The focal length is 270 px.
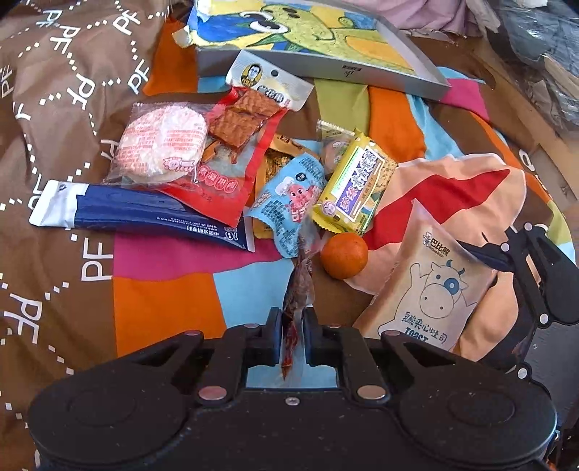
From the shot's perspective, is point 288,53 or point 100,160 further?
point 288,53

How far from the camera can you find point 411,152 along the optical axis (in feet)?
0.963

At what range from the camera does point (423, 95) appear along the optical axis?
311 mm

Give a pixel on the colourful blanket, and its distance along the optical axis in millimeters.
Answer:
(163, 300), 158 millimeters

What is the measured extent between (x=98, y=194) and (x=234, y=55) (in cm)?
17.3

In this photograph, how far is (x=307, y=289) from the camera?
15.2 cm

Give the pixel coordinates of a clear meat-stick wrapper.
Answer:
[298,290]

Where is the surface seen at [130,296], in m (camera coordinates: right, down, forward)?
(-0.102, 0.029, 0.147)

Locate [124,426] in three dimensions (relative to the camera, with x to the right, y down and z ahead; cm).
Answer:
(-3.6, 3.8, 4.0)

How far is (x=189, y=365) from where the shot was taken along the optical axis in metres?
0.075

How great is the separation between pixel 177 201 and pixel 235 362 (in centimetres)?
14.8

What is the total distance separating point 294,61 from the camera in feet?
0.742

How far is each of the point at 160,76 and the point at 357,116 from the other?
8.92 inches

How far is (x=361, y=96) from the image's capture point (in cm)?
28.0

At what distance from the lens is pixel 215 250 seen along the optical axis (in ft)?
0.625

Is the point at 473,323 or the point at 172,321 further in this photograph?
the point at 473,323

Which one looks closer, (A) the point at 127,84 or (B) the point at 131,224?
(B) the point at 131,224

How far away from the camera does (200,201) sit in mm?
194

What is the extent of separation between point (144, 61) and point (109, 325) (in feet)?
0.817
